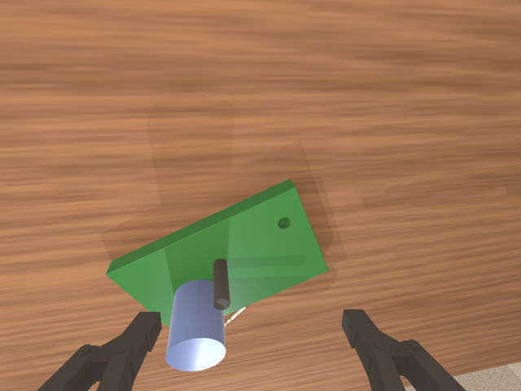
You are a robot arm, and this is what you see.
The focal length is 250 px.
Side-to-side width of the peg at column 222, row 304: 1.3 cm
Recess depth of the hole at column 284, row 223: 0.6 cm
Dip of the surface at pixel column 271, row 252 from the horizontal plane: 0 degrees
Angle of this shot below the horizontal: 58 degrees
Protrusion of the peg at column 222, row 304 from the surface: 4.4 cm
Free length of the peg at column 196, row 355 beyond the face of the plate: 5.7 cm
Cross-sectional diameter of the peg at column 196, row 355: 4.7 cm
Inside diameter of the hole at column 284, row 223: 1.2 cm
